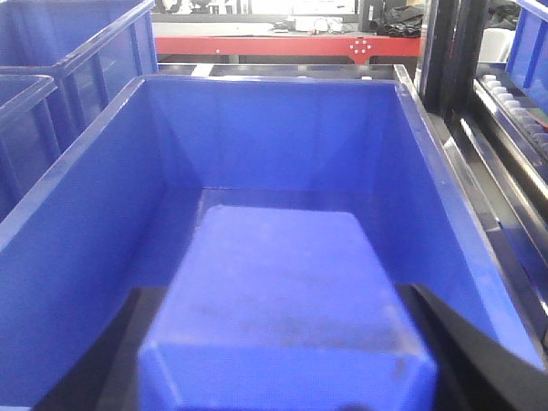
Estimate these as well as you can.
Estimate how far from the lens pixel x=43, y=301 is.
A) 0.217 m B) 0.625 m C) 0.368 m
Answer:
C
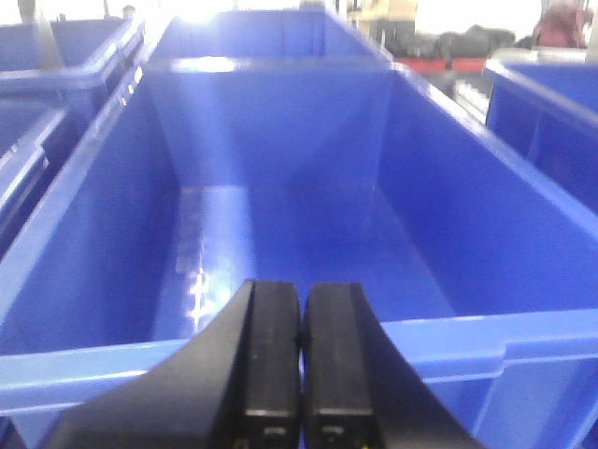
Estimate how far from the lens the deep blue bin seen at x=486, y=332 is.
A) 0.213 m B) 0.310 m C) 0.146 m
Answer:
A
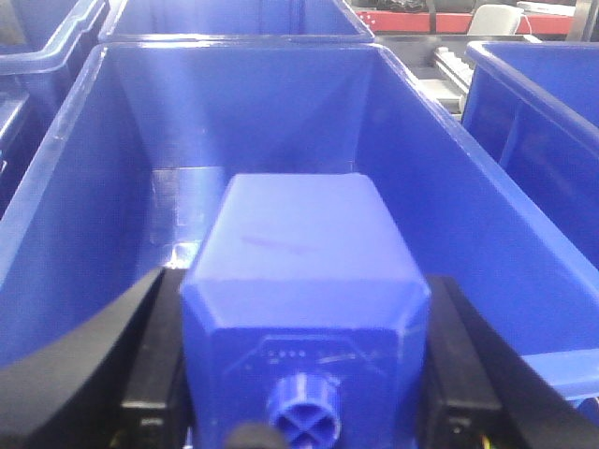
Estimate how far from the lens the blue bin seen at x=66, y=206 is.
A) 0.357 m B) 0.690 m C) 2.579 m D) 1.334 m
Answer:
A
